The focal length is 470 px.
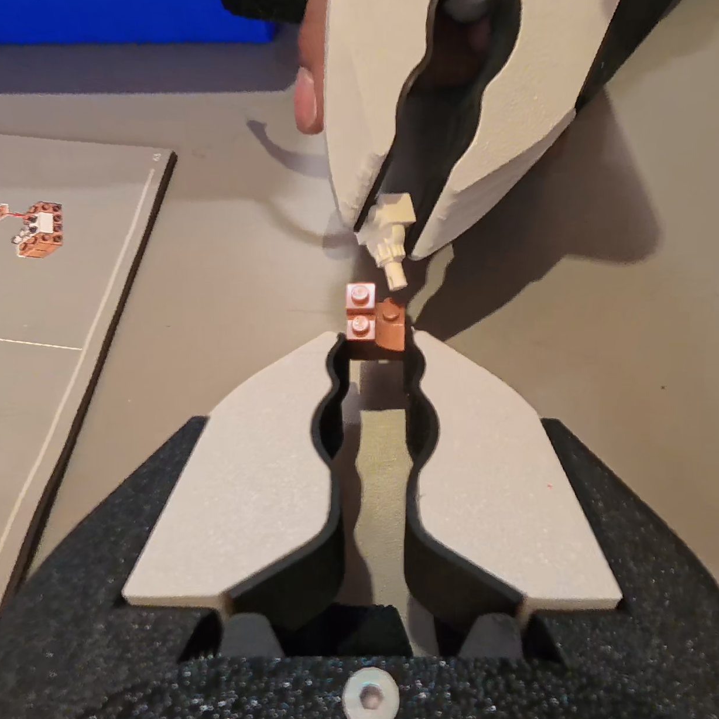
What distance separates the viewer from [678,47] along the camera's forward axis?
22.0 cm

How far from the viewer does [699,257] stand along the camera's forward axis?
0.178 m

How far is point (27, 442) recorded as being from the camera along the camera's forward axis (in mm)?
160

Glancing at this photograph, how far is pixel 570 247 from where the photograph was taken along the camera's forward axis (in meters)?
0.182

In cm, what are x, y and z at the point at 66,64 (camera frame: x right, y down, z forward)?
(-13.8, -13.8, 23.5)

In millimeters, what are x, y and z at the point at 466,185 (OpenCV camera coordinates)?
(28, -44, 122)

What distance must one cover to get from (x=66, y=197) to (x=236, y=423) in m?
0.164

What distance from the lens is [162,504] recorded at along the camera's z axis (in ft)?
0.248

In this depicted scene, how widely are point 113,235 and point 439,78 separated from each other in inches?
5.64

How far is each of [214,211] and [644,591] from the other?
0.191 meters

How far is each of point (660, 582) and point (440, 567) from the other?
0.030 m

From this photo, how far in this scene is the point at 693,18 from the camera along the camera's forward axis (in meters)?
0.226

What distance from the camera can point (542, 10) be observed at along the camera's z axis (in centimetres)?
11.9

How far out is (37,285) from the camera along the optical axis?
0.608ft

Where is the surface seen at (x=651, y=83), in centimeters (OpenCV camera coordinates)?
(13.3, -12.4, 21.3)

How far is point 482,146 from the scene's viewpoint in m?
0.121
